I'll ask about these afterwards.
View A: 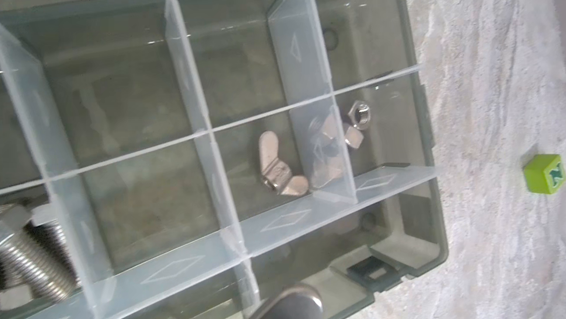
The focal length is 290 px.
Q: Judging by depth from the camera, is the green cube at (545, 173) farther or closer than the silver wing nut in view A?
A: farther
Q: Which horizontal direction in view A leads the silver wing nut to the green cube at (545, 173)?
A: right
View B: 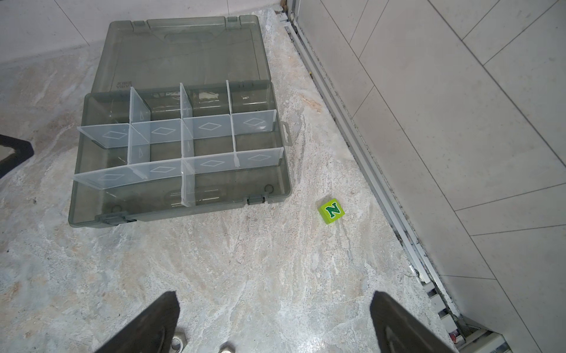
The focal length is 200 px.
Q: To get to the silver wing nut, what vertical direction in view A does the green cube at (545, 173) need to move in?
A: down
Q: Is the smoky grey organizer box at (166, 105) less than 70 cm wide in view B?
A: yes
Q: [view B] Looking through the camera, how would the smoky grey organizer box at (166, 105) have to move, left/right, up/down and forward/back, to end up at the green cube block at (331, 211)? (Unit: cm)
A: right 29.1 cm, down 18.1 cm, back 5.3 cm
